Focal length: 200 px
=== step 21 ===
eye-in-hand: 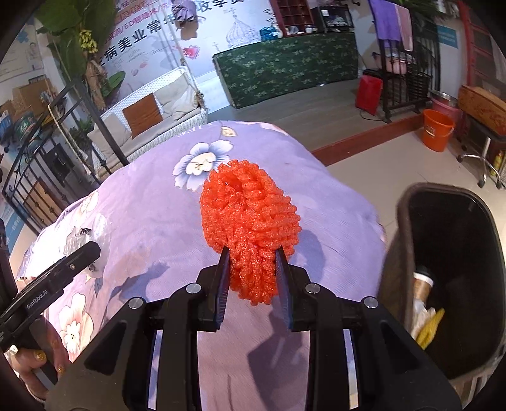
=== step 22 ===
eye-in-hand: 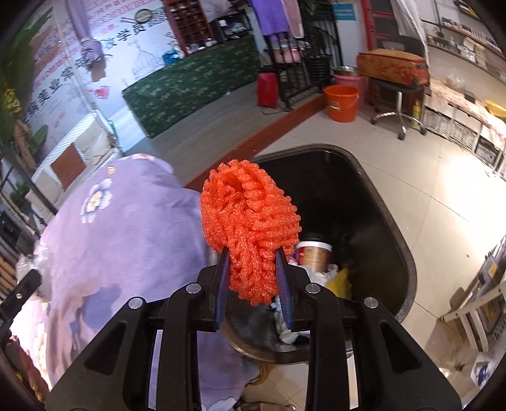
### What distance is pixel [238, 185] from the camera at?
about 136 mm

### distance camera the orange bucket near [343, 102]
about 1221 mm

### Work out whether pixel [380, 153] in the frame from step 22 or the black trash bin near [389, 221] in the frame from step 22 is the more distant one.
pixel [380, 153] in the frame from step 22

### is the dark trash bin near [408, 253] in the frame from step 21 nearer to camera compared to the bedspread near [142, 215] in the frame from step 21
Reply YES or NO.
YES

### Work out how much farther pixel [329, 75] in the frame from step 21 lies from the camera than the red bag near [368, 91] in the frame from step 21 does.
about 776 mm

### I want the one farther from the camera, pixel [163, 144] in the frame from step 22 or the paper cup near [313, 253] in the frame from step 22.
pixel [163, 144] in the frame from step 22

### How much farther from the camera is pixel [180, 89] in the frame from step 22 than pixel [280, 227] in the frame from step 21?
1768 mm

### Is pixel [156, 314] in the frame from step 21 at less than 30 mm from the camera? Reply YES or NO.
NO

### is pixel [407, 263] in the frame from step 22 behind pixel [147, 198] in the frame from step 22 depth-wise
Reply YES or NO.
NO

